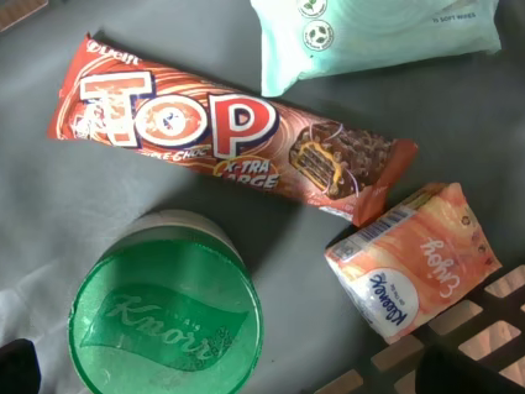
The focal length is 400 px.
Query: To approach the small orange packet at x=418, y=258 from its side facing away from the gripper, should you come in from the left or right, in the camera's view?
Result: right
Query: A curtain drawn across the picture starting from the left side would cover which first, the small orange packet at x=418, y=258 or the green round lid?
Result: the green round lid
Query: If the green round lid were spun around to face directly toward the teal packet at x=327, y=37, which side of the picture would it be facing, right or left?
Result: right
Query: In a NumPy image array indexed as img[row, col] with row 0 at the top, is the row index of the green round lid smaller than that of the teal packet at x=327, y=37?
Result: no
